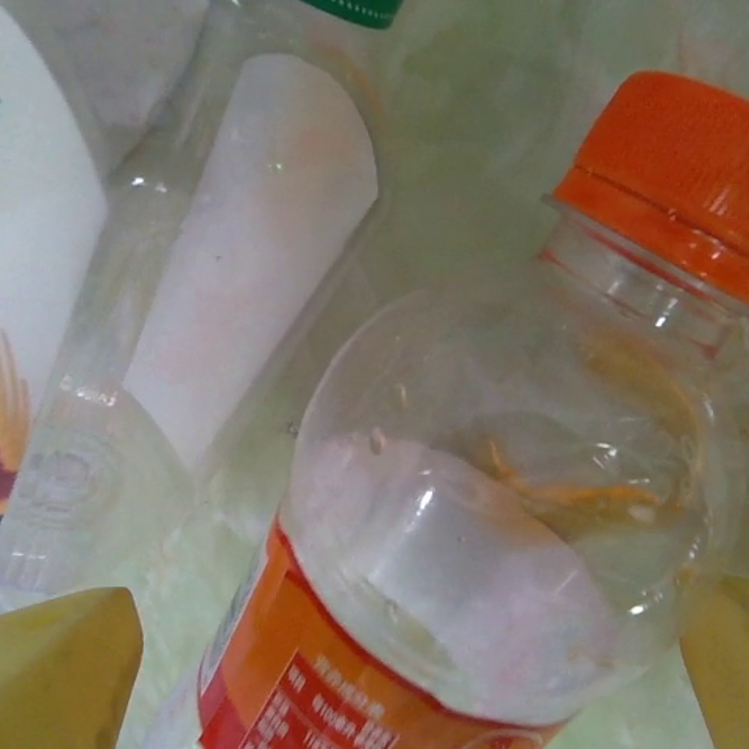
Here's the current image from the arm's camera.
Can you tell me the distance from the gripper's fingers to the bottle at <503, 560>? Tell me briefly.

Distance from the fingertips to the bottle at <503, 560>: 0.029 meters.

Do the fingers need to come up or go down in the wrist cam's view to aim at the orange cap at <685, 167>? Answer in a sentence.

In the camera picture, the vertical way to aim at the orange cap at <685, 167> is up.

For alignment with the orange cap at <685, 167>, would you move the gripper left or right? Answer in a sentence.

With the gripper as reference, the orange cap at <685, 167> sits to the right.

